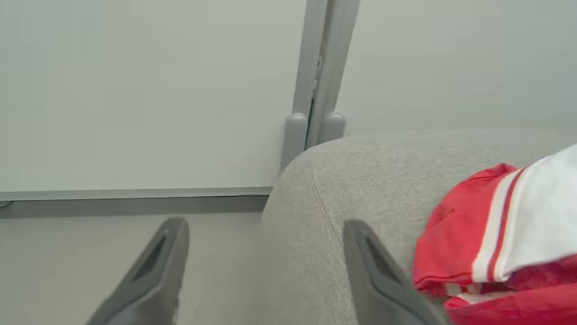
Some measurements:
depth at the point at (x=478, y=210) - 24.8 cm
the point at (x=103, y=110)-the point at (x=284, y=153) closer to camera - the point at (x=103, y=110)
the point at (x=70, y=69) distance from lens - 56.3 cm
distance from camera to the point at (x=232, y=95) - 64.3 cm
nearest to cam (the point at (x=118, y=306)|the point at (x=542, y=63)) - the point at (x=118, y=306)
